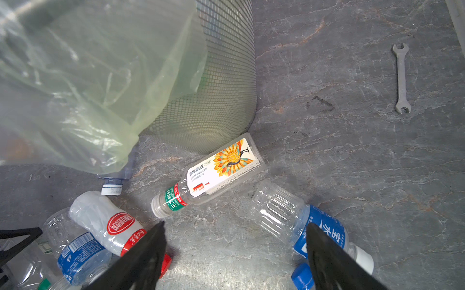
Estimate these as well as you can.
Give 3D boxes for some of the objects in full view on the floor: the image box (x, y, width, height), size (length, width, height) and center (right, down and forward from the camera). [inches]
clear plastic bottle: [151, 133, 115, 85]; [7.8, 2.3, 2.7]; [-1.7, 2.4, 11.3] in

